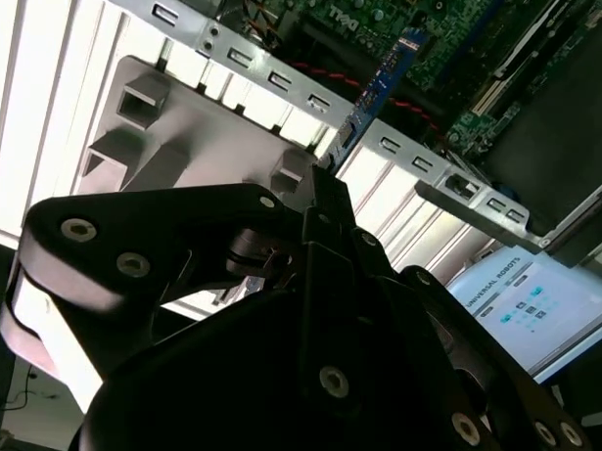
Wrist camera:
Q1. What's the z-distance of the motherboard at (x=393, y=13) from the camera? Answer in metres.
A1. 0.310

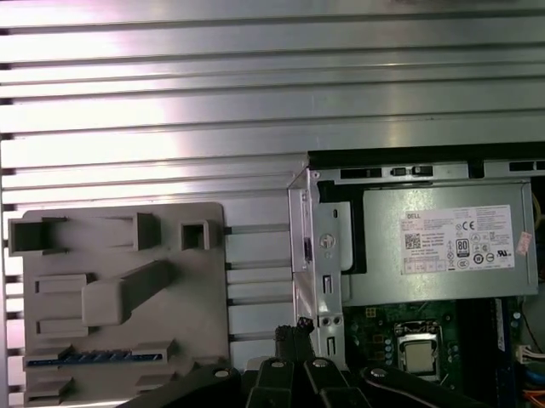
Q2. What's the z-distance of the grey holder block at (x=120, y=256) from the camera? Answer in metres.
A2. 0.366

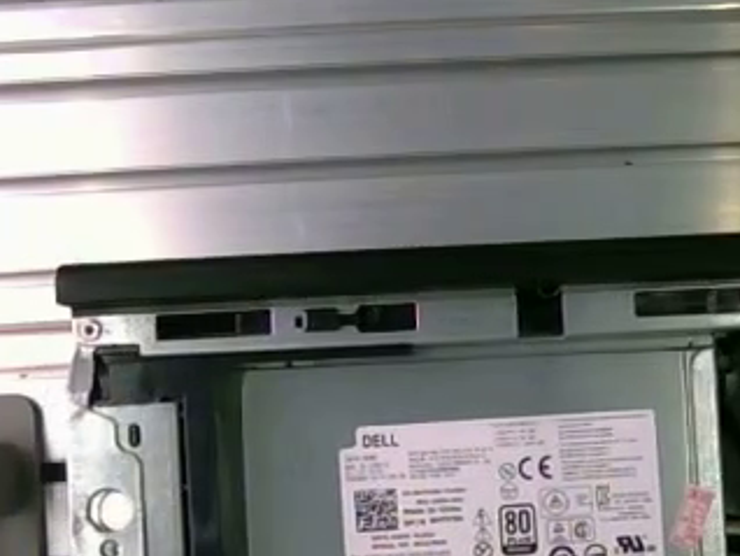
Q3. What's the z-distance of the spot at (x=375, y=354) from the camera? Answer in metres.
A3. 0.222

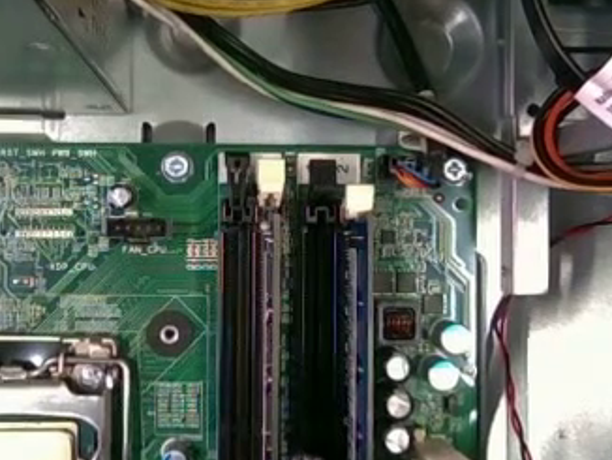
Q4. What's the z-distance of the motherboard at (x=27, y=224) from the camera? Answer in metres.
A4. 0.188

